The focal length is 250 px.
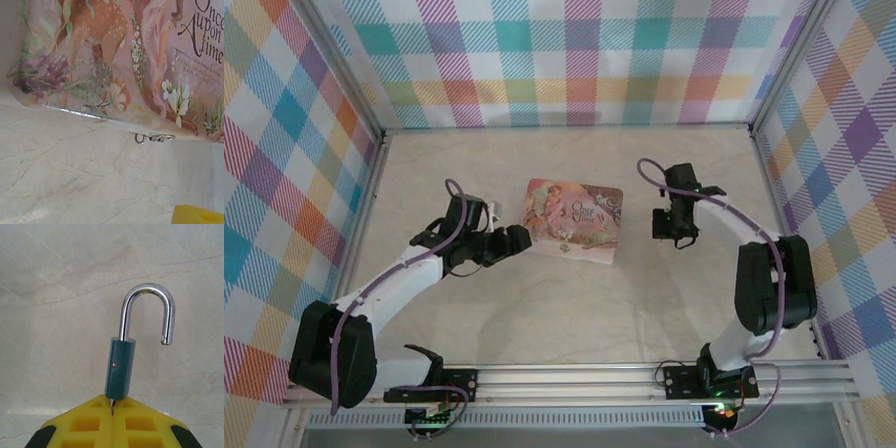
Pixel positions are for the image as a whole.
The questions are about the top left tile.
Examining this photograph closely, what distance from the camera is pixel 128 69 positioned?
14.2 cm

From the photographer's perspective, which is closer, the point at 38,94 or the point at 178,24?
the point at 38,94

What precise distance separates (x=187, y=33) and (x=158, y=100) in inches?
2.33

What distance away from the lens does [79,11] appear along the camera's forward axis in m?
0.115

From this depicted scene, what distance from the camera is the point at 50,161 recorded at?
0.205 m

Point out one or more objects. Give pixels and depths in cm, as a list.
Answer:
- box (137, 48): 14.7 cm

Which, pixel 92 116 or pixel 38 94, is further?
pixel 92 116

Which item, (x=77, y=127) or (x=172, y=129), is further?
(x=77, y=127)

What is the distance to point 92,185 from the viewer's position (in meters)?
0.241

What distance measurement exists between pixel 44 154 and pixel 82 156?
41 millimetres

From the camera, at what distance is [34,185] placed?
0.195 metres

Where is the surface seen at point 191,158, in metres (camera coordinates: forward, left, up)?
(0.384, -0.118, -0.070)

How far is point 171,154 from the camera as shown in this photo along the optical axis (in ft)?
1.124

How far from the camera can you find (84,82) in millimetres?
118

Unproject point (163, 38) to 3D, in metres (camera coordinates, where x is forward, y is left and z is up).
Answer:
(0.166, -0.032, 0.046)

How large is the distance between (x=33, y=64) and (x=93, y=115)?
0.128 ft

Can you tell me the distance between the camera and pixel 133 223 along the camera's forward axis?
29.0 cm

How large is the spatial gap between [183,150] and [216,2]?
8.08 inches
